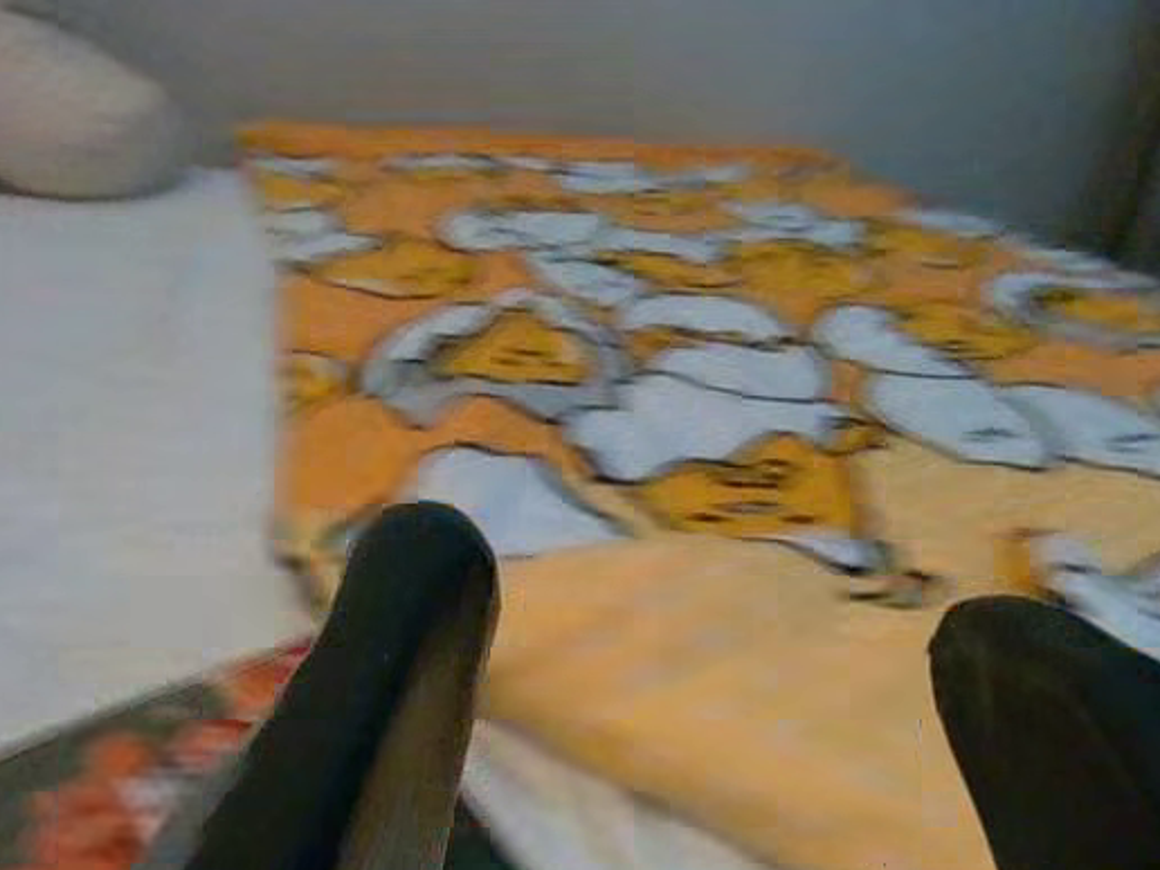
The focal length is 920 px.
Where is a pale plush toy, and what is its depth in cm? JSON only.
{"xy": [61, 122], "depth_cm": 82.7}
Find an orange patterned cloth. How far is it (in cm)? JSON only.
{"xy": [756, 405], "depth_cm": 56.4}
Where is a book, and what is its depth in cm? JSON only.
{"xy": [41, 830], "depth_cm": 27.0}
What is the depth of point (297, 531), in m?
0.403
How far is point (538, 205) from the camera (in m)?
0.919
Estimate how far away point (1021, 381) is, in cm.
63.2
